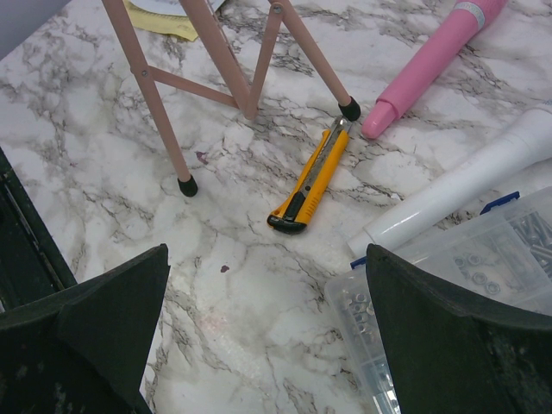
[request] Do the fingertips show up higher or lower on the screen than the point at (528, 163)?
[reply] lower
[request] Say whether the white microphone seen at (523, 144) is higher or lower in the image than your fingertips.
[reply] higher
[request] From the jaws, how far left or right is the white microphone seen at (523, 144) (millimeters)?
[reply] right 214
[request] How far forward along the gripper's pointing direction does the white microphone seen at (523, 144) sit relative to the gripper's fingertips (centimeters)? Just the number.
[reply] 14.2
